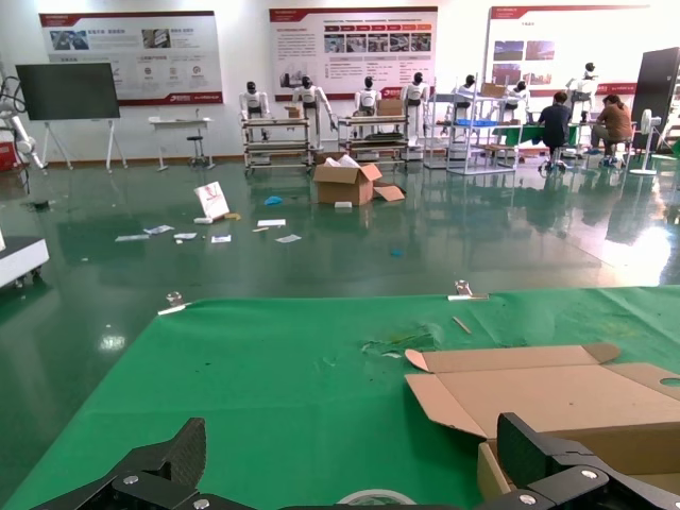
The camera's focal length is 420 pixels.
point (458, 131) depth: 5.49 meters.
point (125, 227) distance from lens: 3.58 meters.
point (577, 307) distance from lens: 0.78 meters.
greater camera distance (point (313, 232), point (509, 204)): Point (509, 204).
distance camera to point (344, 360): 0.62 meters.
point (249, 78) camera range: 5.65 meters.
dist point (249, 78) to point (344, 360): 5.76 meters.
